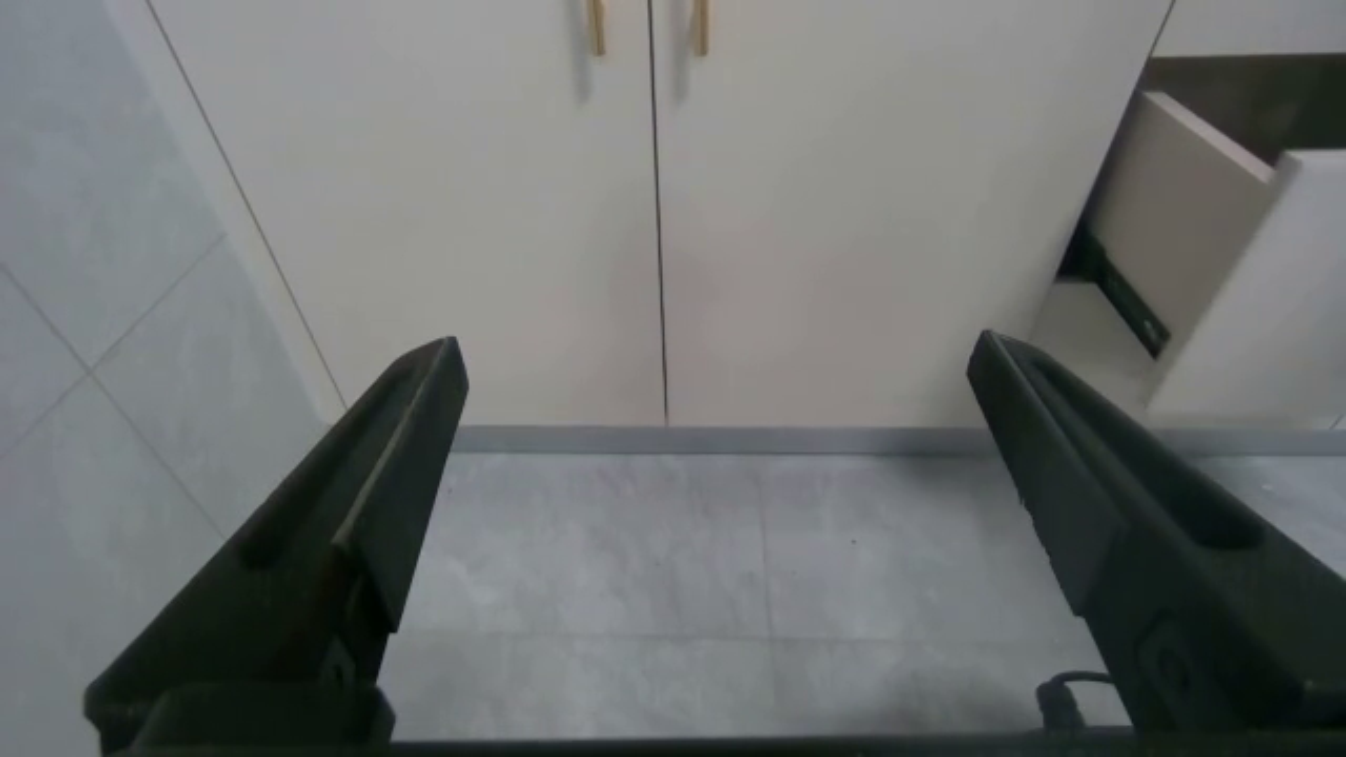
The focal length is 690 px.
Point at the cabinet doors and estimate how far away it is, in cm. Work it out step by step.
Pixel: (842, 190)
Edge pixels: (661, 213), (1077, 213)
Size in pixels = 1077 − 661 = 416 px
Actual size ≈ 41.2 cm
Distance = focal length × actual size / size in pixels = 690 × 41.2 / 416 = 68.3 cm
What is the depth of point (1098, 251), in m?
0.714
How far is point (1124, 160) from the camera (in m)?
0.635
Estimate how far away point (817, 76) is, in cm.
58.1
